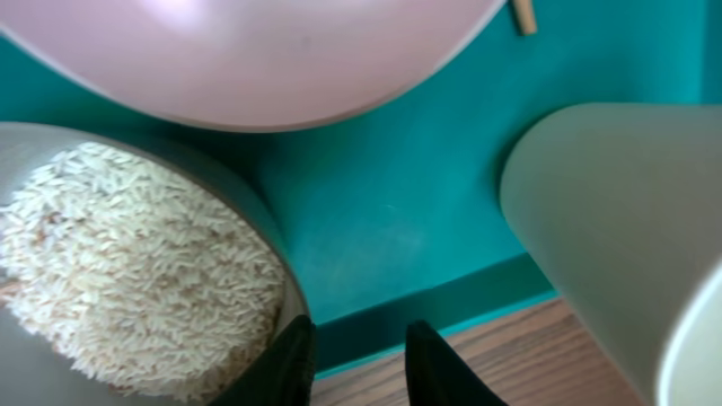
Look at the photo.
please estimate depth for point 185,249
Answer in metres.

0.126

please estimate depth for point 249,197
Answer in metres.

0.125

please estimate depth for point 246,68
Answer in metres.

0.094

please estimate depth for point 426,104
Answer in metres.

0.129

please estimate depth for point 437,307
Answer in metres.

0.153

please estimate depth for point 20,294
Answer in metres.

0.126

